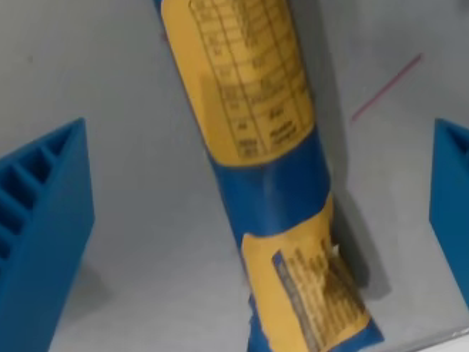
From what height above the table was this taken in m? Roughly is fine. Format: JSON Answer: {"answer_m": 0.24}
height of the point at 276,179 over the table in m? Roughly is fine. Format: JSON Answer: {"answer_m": 0.03}
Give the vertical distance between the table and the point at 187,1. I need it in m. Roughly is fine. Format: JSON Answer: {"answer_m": 0.03}
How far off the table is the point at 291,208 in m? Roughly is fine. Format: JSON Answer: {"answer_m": 0.03}
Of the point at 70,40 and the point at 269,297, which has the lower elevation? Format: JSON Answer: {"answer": "point at 70,40"}
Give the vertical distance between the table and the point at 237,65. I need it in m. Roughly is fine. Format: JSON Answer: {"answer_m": 0.03}
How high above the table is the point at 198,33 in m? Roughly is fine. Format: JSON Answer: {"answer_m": 0.03}
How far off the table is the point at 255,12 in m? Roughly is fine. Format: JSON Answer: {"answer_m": 0.03}
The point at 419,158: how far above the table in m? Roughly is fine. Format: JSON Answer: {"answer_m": 0.00}
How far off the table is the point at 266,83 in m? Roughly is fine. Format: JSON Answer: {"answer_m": 0.03}
